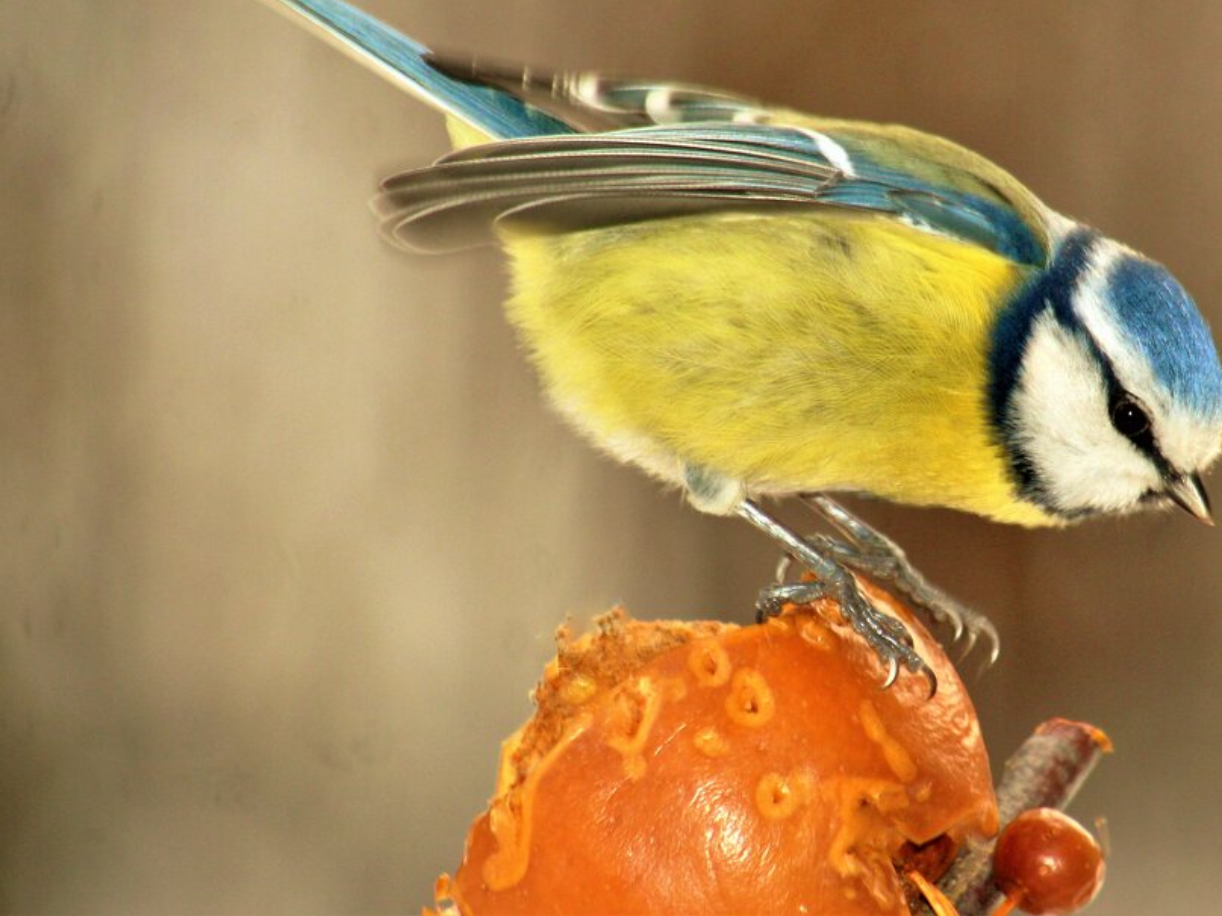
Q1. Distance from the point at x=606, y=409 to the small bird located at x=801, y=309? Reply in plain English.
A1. That's roughly 2.6 cm.

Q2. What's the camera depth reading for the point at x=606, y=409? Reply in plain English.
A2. 26.7 cm or so.

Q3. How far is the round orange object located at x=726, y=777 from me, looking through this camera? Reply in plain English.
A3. Its depth is about 20.9 cm.

